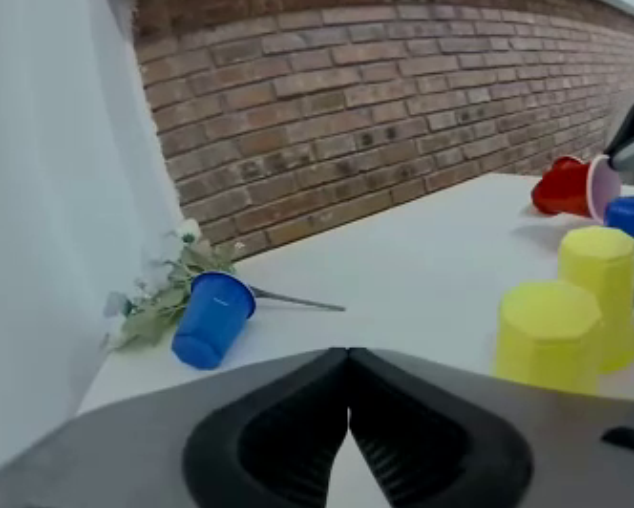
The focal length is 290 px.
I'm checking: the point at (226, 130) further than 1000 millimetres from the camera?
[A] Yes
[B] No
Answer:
[B]
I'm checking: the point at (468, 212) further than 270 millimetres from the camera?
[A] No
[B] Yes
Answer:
[B]
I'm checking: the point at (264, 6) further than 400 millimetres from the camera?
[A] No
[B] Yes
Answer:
[B]
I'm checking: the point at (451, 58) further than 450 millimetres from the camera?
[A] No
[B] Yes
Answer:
[B]
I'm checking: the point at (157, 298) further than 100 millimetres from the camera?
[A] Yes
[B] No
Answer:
[A]
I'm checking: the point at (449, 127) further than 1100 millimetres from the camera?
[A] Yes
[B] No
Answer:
[B]
